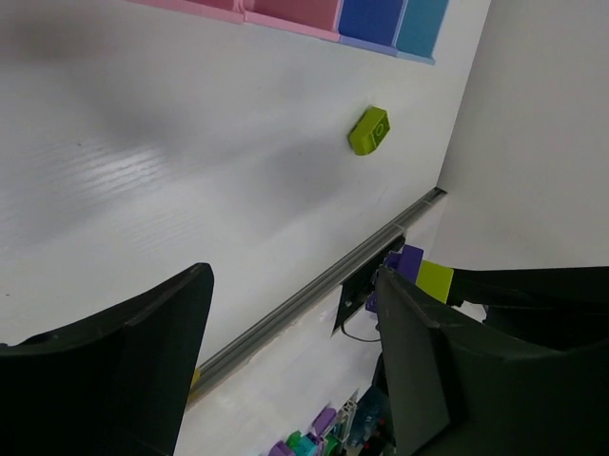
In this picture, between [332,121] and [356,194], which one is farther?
[356,194]

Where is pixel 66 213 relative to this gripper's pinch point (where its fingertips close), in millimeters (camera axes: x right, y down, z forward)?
(-132, -27, 66)

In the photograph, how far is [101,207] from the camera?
9.06 inches

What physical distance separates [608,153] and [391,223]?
358 mm

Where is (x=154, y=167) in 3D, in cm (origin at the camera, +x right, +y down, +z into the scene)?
(-9.9, -4.2, 24.6)

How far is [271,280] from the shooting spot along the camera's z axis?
0.423m

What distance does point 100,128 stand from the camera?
0.688 ft

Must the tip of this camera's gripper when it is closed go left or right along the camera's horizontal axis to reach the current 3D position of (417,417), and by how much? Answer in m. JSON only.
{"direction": "right", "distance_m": 0.033}

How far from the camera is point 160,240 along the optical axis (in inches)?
10.89

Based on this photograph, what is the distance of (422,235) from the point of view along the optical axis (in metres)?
0.782

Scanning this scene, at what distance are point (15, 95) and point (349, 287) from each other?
48.1 cm

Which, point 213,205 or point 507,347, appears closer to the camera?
point 507,347

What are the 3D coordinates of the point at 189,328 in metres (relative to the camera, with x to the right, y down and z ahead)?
(-0.038, 0.032, 0.122)

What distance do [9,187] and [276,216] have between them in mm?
224

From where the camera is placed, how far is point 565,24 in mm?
560

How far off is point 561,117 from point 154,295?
28.32 inches

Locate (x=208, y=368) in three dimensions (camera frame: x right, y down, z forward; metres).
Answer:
(-0.103, 0.147, 0.401)

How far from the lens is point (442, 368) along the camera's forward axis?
0.073 m

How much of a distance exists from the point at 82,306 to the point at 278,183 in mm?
189

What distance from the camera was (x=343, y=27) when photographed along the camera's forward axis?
11.42 inches

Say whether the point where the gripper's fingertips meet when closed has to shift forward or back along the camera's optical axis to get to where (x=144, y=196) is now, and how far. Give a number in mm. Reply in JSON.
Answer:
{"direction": "forward", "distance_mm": 100}

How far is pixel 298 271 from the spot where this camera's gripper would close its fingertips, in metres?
0.314

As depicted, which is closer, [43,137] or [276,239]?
[43,137]

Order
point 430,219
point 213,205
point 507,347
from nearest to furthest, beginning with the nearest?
1. point 507,347
2. point 213,205
3. point 430,219

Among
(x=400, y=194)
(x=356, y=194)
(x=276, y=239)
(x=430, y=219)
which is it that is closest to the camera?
(x=276, y=239)

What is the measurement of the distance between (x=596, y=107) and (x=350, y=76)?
0.461 meters

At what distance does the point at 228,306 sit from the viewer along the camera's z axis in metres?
0.381
